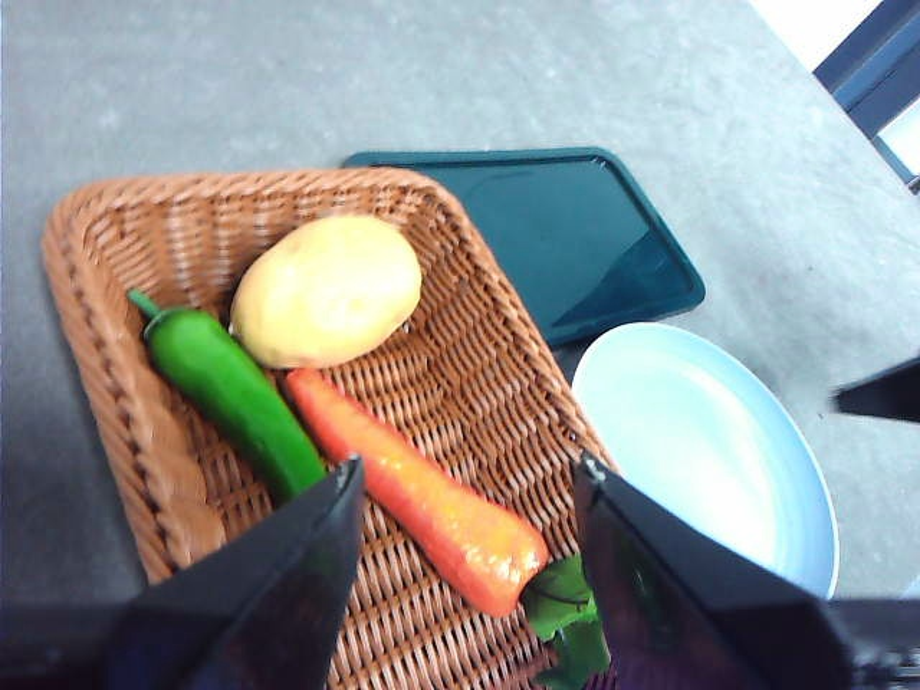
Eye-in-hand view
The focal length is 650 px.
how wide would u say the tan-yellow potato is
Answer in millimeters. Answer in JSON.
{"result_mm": 63}

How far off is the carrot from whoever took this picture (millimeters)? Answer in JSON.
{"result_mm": 276}

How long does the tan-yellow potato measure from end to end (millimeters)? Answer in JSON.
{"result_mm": 89}

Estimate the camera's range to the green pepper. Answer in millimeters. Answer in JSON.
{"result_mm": 265}

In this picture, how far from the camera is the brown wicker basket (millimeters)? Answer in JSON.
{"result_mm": 342}

